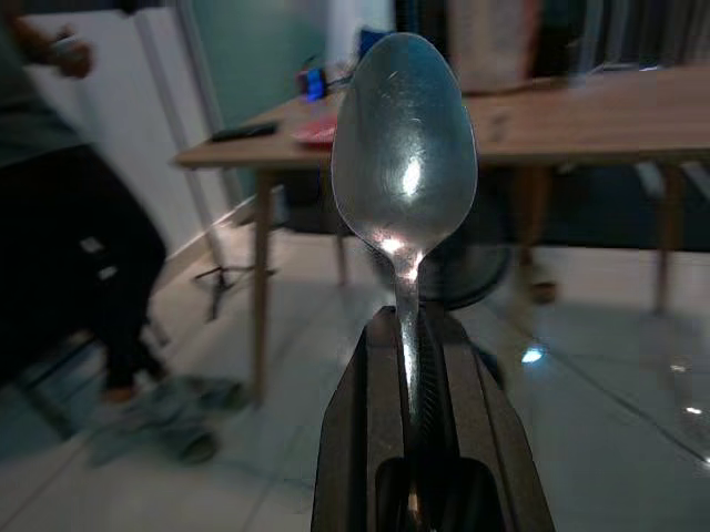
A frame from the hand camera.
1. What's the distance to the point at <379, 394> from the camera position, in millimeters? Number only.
74
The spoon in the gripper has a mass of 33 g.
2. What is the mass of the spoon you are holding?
33 g
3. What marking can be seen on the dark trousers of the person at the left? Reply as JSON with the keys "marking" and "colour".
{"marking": "small patches", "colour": "whitish"}
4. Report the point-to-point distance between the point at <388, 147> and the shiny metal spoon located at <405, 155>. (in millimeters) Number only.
5
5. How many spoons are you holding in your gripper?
You are holding one spoon.
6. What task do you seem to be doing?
Holding up a spoon
